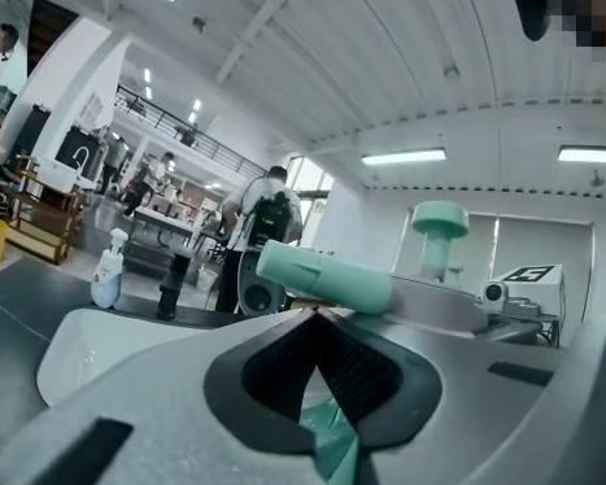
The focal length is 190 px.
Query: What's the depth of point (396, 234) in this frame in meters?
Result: Approximately 3.85 m
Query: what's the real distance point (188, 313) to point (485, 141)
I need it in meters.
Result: Approximately 3.11 m
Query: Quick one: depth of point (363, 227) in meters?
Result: Approximately 4.40 m
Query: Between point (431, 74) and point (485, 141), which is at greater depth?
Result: Point (485, 141)
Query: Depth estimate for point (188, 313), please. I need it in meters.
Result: Approximately 0.51 m
